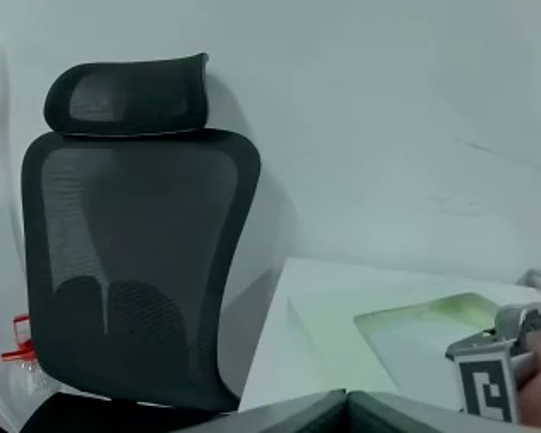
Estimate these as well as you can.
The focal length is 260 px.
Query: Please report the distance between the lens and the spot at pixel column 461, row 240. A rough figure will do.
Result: It's 20 in away.
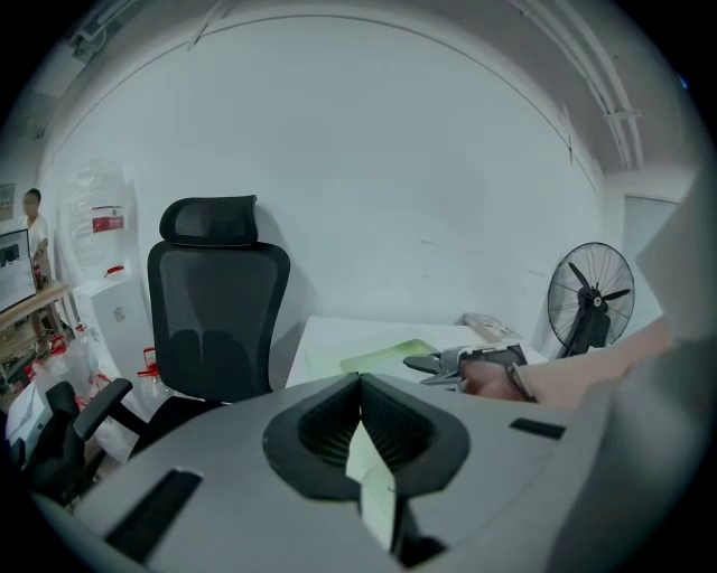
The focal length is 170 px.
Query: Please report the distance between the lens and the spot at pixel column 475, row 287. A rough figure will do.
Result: It's 27 in away.
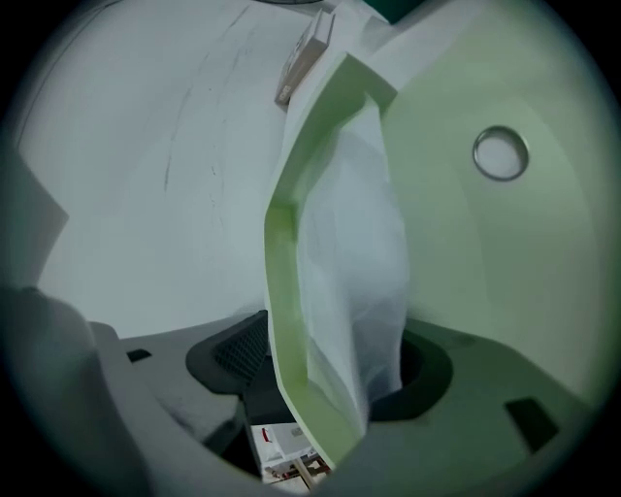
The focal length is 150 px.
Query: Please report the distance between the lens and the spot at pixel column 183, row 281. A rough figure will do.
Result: It's 13 in away.
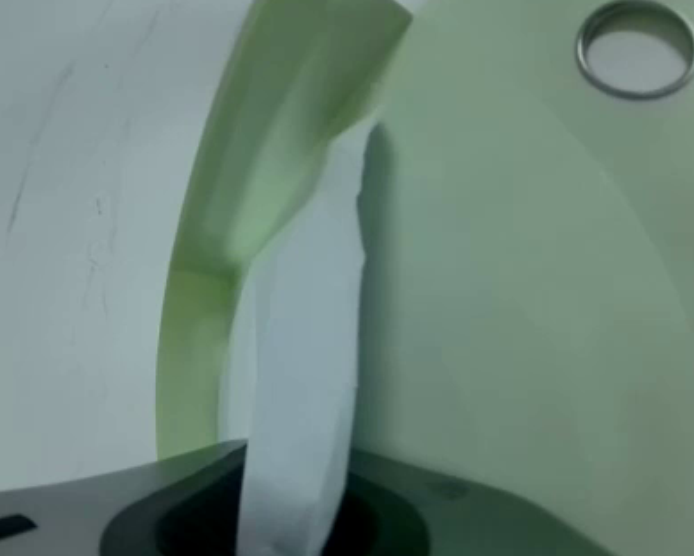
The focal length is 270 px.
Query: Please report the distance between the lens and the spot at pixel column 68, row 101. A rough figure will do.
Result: It's 10 in away.
